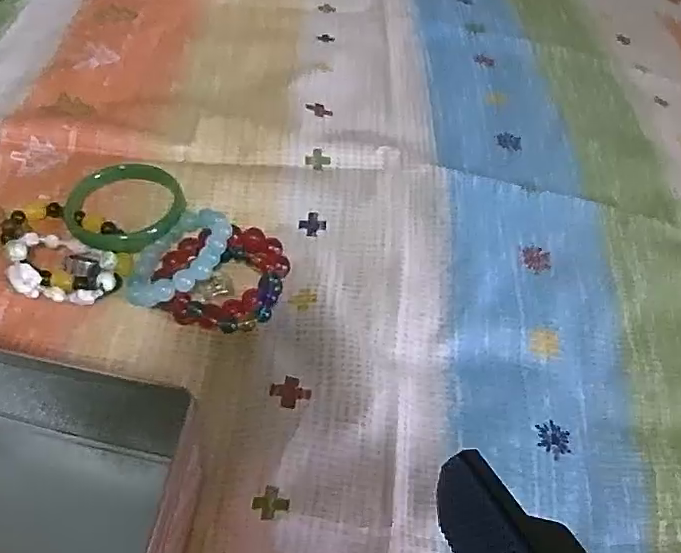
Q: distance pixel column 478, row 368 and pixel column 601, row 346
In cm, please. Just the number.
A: 8.5
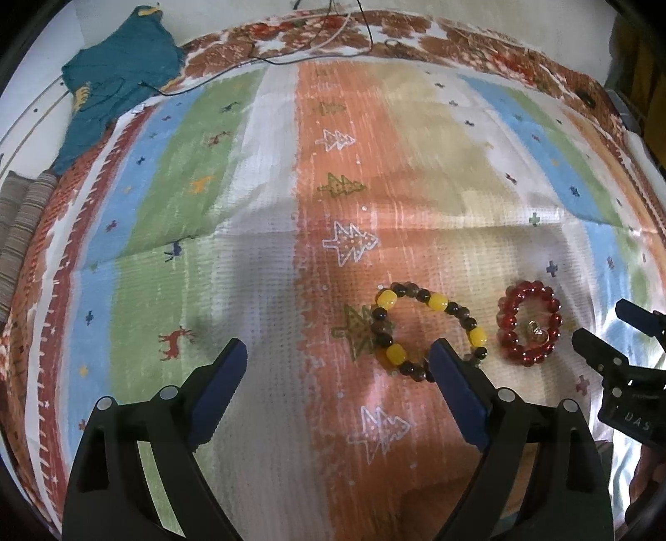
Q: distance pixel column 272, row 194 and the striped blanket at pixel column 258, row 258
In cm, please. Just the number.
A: 6.7
